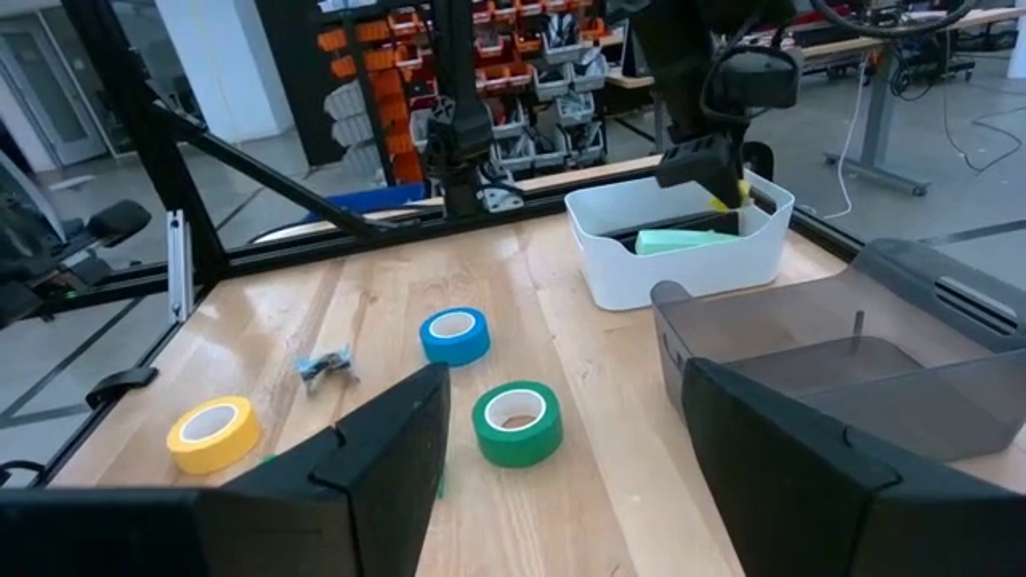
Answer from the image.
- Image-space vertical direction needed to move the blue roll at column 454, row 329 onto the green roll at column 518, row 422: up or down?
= down
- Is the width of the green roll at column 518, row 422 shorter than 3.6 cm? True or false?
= false
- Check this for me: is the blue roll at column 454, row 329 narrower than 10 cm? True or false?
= true
